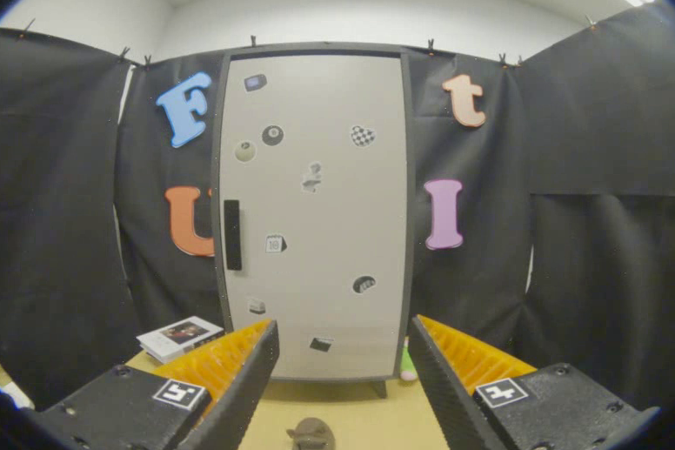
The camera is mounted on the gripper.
Can you estimate how wide the shoe cabinet seen at (x=315, y=213) actually is?
1: 40.4cm 2: 21.6cm 3: 75.3cm 4: 140.6cm
1
What's the depth to the dark vertical handle seen at (x=232, y=234)?
1: 187.2cm 2: 101.1cm 3: 54.6cm
3
between the flat white box seen at (x=181, y=338) and the shoe cabinet seen at (x=315, y=213) which is further from camera
1: the shoe cabinet 2: the flat white box
2
